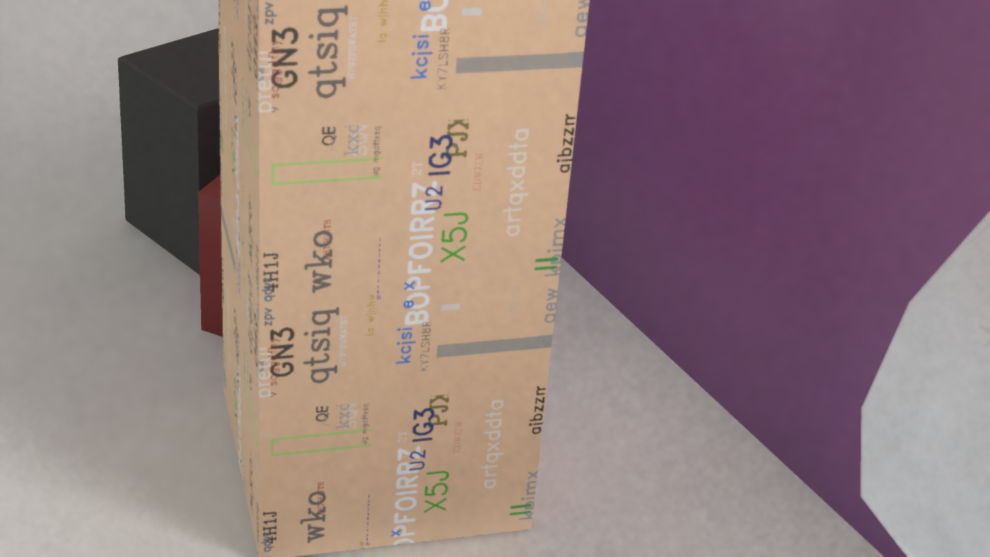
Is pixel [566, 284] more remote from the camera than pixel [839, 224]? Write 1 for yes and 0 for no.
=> 1
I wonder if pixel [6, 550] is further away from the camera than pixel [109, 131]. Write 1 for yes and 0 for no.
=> 0
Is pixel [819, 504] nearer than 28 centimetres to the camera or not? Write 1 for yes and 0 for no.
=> 0
